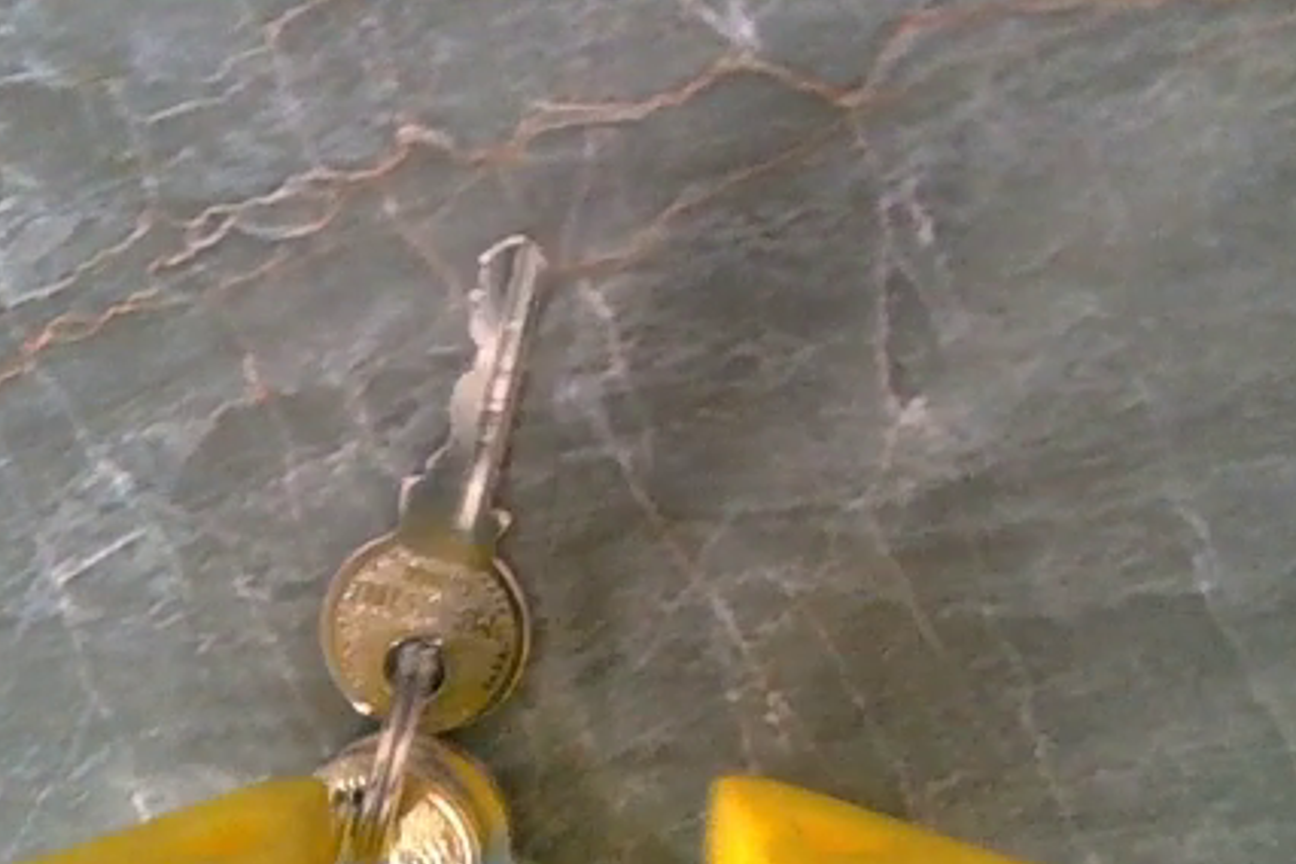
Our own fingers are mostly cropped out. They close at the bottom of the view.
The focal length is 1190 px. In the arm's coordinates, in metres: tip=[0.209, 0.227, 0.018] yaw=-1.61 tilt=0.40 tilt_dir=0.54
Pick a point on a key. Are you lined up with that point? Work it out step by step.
Key: at (433, 579)
Spot straight below the gripper: (539, 812)
Offset right in the picture ≈ -0.008 m
Offset up in the picture ≈ 0.020 m
Picture right, in the arm's axes = (cos(yaw), sin(yaw)) = (cos(-1.61), sin(-1.61)) = (-0.039, -0.999)
Picture up, in the arm's axes = (-sin(yaw), cos(yaw)) = (0.999, -0.039)
Move = offset right × picture right + offset up × picture up = -0.008 × (-0.039, -0.999) + 0.020 × (0.999, -0.039) = (0.020, 0.007) m
Goal = tip + move = (0.209, 0.227) + (0.020, 0.007) = (0.229, 0.234) m
Length of the move = √(0.020² + 0.007²) = 0.021 m
Lined up (within 0.02 m)? 0.021 ≥ 0.02, so no
